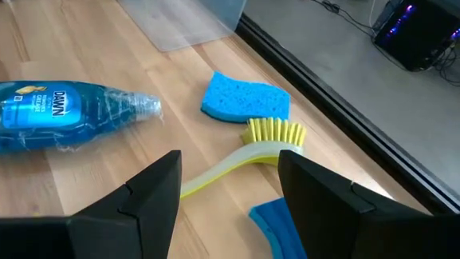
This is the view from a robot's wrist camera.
- gap fingertips the bottle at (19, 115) (cm): 20.5
- closer_to_gripper the brush at (273, 135) vs the sponge at (237, 101): brush
